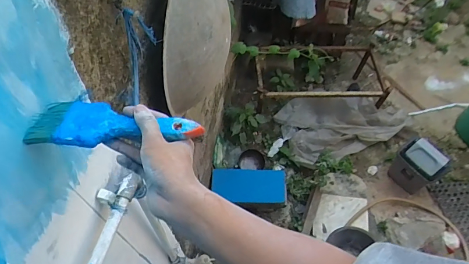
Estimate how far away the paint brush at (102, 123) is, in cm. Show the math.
Edges: (32, 123), (204, 133)
Actual span across the line of sight ≈ 20.4 cm
Span in pixels = √((204 - 32)² + (133 - 123)²) = 172 px
Focal length ≈ 340 px
Distance = focal length · actual span / span in pixels = 340 · 20.4 / 172 = 40.3 cm
